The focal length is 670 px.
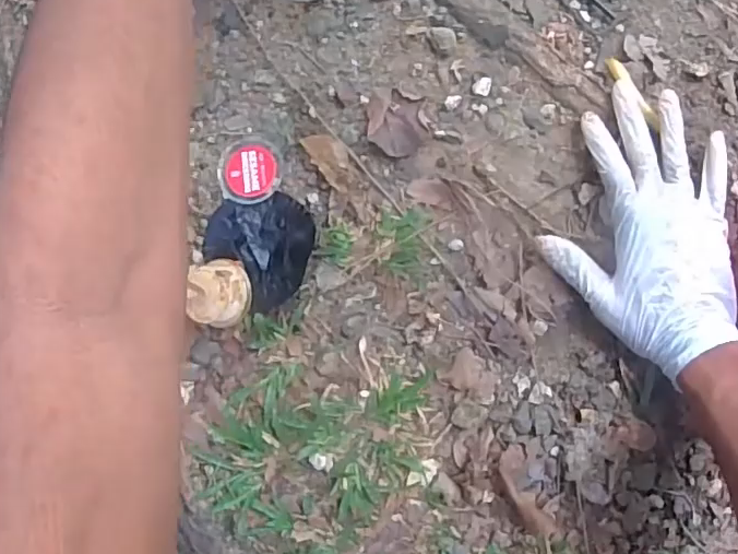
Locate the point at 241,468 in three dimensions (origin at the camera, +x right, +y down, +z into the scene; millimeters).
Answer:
(-97, 148, 498)

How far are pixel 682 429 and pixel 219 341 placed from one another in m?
0.37

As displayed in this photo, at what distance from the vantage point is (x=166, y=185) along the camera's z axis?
227 mm

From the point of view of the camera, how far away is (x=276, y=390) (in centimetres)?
48.9

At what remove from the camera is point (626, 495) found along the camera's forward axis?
18.77 inches

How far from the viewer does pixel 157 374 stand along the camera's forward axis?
201mm

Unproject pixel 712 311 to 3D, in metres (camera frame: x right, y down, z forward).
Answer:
(0.241, 0.020, 0.424)

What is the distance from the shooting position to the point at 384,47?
47.1 centimetres

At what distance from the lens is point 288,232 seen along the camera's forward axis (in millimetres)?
479

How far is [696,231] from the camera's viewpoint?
0.43 metres

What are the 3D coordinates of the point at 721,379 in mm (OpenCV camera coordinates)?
(233, 61, 392)

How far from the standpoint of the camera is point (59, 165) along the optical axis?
0.622ft

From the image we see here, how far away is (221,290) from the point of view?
46.8cm

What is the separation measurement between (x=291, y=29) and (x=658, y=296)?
323 mm
